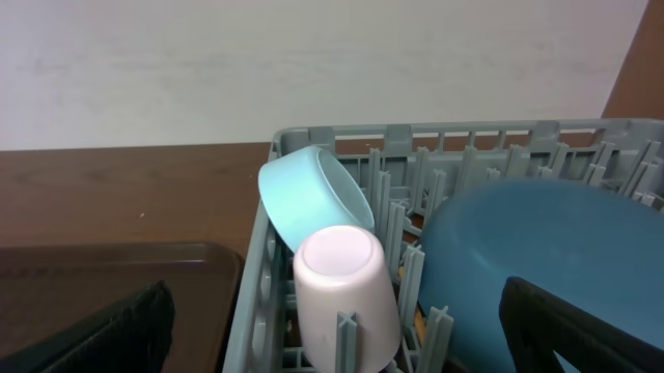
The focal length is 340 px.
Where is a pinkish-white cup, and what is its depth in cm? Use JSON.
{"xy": [342, 278], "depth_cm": 19.3}
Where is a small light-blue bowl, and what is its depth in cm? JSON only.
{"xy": [312, 196], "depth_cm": 25.1}
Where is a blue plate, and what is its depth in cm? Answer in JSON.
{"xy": [563, 234], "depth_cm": 22.2}
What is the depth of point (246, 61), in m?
0.542
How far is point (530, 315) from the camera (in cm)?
8.1
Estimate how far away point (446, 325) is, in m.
0.184
